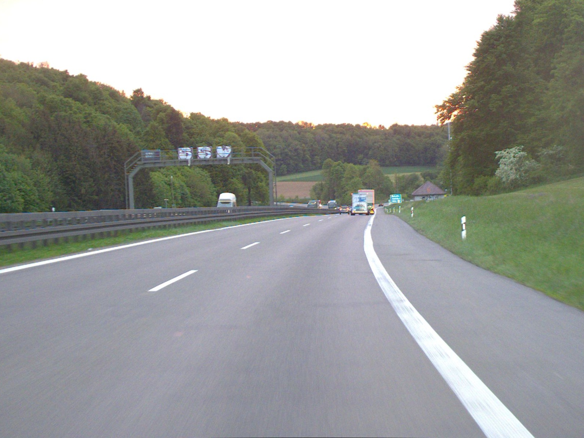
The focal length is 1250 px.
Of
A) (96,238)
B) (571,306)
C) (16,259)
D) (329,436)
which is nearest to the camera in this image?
(329,436)

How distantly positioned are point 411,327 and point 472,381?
4.57 meters

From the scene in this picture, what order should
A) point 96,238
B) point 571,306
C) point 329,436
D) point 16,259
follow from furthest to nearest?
point 96,238, point 16,259, point 571,306, point 329,436

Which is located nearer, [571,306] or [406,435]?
[406,435]

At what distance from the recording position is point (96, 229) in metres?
39.1

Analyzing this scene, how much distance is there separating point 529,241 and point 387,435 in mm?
23393

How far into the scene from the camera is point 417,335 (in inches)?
566

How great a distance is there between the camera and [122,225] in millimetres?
43347

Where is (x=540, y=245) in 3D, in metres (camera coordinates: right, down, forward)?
(5.55, 0.59, 27.93)

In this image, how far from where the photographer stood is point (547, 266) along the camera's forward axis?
80.4 feet

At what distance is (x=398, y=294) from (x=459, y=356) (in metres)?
8.23

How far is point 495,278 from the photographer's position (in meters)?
25.1

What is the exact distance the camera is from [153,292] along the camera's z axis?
20695mm

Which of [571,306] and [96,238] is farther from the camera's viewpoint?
[96,238]

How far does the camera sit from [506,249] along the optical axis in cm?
3152

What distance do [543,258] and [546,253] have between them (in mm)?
811

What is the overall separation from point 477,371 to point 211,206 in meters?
55.8

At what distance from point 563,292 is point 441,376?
982 centimetres

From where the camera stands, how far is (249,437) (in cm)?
819

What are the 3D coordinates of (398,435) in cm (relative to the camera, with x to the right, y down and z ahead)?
(70, 142, 826)

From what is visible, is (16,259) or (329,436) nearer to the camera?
(329,436)

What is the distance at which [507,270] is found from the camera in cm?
2643

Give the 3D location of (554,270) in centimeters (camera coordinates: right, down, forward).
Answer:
(492, 96, 2342)
